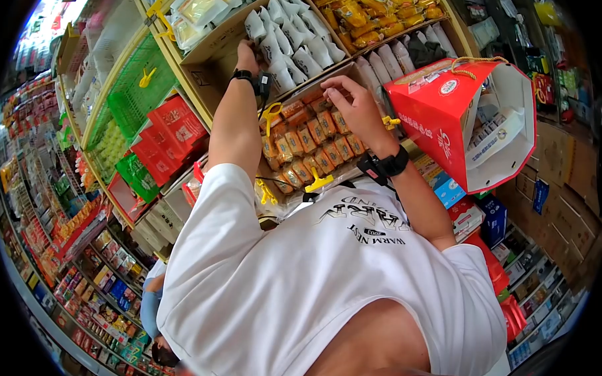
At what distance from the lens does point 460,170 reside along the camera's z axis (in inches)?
10.83

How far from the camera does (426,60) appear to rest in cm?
44.1

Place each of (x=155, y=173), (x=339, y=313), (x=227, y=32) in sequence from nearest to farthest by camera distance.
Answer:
(x=339, y=313)
(x=227, y=32)
(x=155, y=173)

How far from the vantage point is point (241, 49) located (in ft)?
1.355

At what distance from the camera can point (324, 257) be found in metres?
0.232

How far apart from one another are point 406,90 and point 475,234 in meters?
1.405

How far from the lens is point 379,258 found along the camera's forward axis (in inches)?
9.20

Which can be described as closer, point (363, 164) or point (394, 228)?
point (394, 228)

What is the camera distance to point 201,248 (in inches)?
7.61

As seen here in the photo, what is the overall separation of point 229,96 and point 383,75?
45.5 centimetres

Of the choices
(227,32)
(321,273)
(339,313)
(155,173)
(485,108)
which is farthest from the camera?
(155,173)

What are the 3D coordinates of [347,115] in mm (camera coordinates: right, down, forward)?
(79, -122, 322)

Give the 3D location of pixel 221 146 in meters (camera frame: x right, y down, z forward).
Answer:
(-0.117, -0.060, 0.282)

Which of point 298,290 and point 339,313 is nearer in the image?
point 339,313

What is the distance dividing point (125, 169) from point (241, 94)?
59.0 centimetres

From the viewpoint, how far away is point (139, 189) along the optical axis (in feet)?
1.889

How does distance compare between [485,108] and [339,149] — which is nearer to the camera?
[485,108]

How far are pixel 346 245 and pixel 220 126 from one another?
25.3 cm

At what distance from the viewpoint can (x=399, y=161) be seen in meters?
0.312

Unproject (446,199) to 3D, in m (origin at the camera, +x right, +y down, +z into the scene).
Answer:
(0.936, 0.091, 1.079)

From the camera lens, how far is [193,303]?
14.3 centimetres

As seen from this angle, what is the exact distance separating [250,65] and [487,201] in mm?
1657

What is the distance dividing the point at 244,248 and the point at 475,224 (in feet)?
4.967
